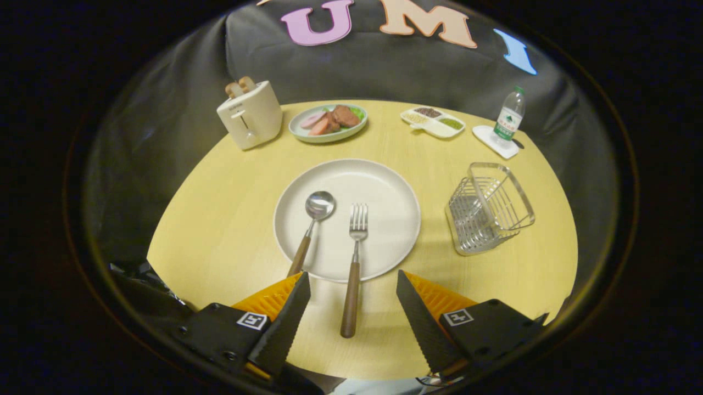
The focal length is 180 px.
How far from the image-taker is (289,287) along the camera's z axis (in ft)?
0.371

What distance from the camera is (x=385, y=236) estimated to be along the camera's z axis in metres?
0.237

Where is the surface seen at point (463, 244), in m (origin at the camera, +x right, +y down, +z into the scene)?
(0.138, 0.059, 0.196)

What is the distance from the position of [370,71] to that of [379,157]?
18.74 inches

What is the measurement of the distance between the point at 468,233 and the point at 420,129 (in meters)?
0.345

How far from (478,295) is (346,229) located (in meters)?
0.222

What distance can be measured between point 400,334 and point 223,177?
0.494m

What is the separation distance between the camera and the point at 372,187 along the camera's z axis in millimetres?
289

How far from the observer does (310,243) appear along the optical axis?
0.787ft

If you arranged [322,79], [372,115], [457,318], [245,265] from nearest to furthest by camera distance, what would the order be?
[457,318] → [245,265] → [372,115] → [322,79]

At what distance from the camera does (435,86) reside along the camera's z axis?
47.7 cm

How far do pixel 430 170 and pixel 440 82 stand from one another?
0.492m

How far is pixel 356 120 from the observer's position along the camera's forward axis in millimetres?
400

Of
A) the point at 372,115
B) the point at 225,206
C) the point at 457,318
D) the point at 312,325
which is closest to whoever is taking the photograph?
the point at 457,318

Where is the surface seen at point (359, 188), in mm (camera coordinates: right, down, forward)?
(6, -31, 289)

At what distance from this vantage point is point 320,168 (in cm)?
29.5

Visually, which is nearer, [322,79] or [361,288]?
[361,288]

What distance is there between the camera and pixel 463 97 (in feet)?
1.553

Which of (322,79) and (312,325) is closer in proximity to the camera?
(312,325)

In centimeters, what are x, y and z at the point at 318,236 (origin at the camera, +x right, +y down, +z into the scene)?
(-5.2, 5.1, 24.6)

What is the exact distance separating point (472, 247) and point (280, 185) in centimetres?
33.1

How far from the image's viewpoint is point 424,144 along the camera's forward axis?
36.7 centimetres

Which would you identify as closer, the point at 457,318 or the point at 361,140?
the point at 457,318
